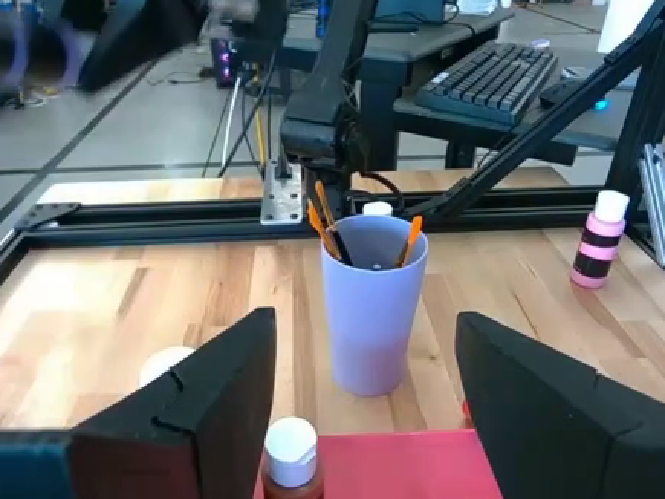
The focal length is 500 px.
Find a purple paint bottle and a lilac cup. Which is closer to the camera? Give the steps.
Purple paint bottle: at (604, 221), depth ≈ 47.6 cm
Lilac cup: at (370, 297), depth ≈ 34.0 cm
Comparison: 34.0 < 47.6
Closer: lilac cup
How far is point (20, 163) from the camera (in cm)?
290.4
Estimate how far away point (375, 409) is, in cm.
38.7
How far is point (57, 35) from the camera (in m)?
0.25
